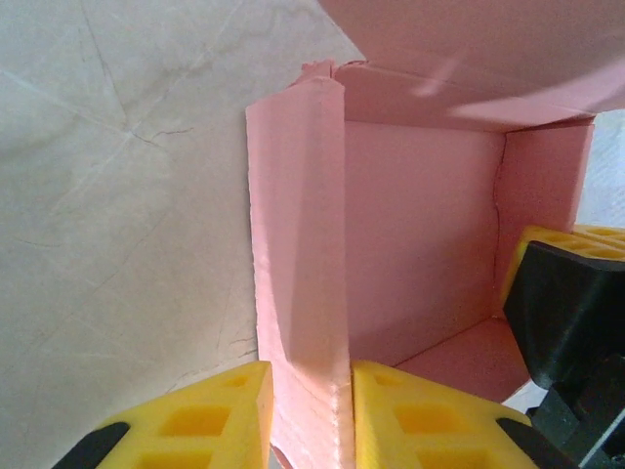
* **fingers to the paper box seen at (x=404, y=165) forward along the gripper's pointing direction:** 69 millimetres
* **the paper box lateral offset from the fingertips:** 35 millimetres right
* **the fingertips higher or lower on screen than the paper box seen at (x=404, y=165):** lower
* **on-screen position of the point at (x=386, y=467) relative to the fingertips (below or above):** below
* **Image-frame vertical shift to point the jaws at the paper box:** up
